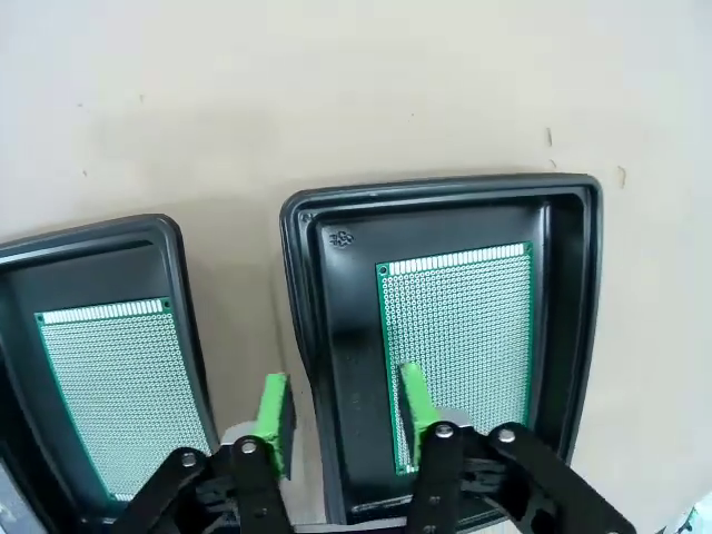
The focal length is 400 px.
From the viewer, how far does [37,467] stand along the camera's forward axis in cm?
15.4

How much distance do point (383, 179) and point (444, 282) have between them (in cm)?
5.4

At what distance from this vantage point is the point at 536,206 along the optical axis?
18.1cm

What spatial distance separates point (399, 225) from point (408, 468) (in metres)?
0.133

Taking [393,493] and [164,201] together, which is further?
[393,493]

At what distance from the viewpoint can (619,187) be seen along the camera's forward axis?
0.624ft

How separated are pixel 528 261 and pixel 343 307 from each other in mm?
94

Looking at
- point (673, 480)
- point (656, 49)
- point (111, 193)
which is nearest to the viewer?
point (111, 193)

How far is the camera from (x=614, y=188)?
7.47 inches

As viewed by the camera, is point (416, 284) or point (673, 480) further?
point (673, 480)

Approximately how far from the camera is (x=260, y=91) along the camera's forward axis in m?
0.152

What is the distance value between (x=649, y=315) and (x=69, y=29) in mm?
369

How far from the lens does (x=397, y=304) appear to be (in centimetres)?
18.0

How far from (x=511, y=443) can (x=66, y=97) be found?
216 mm

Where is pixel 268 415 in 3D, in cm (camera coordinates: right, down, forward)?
(-2.9, 4.8, 12.6)

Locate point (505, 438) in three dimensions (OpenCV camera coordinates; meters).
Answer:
(0.039, 0.044, 0.094)

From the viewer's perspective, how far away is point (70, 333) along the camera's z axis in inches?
6.18

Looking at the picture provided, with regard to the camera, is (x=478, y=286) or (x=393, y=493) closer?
(x=478, y=286)

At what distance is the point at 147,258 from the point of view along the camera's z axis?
15.6 centimetres

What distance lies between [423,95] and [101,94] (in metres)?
0.143

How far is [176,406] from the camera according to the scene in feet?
0.568

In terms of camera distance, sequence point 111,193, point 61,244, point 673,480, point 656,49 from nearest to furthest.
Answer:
point 61,244, point 111,193, point 656,49, point 673,480

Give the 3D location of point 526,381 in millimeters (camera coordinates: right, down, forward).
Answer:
(95, 60, 202)
